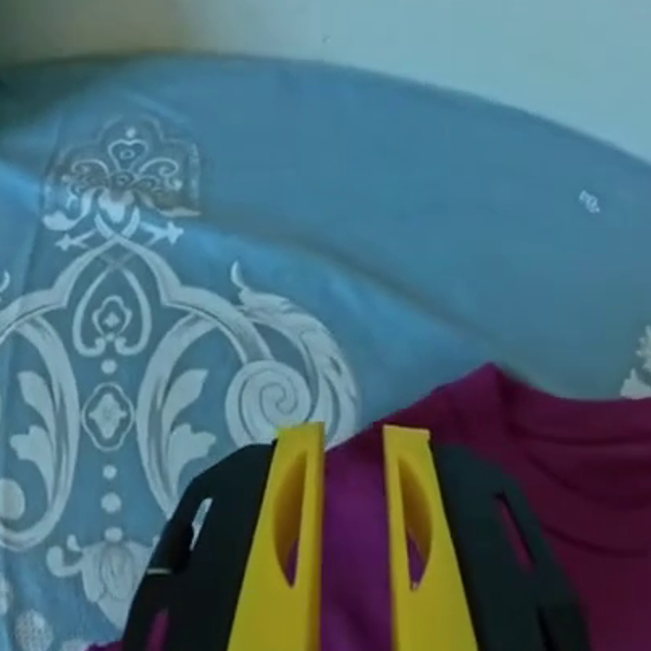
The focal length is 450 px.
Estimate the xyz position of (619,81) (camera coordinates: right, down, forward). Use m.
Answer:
(0.371, -0.349, 0.494)

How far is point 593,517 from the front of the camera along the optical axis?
25.7 cm

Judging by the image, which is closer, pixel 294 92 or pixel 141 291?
pixel 141 291

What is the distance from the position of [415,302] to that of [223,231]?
0.486ft

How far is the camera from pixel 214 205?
34.3 centimetres

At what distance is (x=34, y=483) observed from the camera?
0.707ft

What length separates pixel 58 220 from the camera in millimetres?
315

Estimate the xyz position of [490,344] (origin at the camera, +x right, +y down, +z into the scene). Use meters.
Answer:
(0.121, 0.011, 0.323)

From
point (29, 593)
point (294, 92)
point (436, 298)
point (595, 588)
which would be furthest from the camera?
point (294, 92)

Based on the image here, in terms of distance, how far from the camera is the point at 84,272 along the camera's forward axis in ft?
0.97

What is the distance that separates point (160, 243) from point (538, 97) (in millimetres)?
499

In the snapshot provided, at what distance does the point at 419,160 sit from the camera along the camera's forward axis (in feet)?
1.38

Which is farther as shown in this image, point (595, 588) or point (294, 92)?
point (294, 92)

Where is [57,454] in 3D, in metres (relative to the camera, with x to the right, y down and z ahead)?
(-0.155, 0.065, 0.227)

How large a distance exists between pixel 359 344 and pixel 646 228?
43.2 centimetres

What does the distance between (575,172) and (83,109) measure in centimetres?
52.8

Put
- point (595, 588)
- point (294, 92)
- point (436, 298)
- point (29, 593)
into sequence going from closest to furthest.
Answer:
point (29, 593) < point (595, 588) < point (436, 298) < point (294, 92)

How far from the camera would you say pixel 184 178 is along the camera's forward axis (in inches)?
13.92

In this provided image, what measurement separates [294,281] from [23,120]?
326 millimetres

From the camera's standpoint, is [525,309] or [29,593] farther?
[525,309]

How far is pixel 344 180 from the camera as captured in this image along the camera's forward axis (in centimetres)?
38.4

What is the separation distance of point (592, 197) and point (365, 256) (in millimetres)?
318

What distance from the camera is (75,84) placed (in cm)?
40.9
